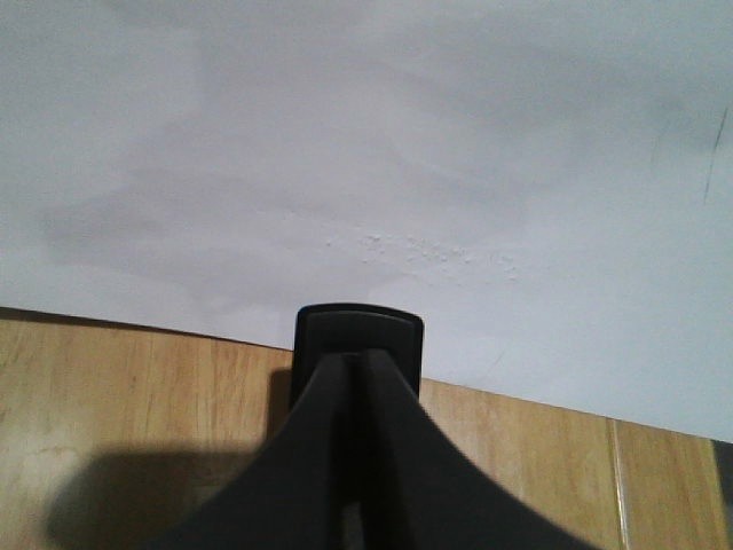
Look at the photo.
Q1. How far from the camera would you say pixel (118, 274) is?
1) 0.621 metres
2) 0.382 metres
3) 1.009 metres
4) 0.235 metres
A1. 4

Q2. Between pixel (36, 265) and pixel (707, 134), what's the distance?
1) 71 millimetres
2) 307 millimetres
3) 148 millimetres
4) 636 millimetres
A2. 2

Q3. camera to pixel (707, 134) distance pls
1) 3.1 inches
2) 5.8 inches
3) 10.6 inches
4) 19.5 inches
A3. 3

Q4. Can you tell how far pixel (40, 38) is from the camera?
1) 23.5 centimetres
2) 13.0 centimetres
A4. 1

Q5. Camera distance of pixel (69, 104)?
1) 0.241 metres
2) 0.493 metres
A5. 1

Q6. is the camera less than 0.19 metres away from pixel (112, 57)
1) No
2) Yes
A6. 1

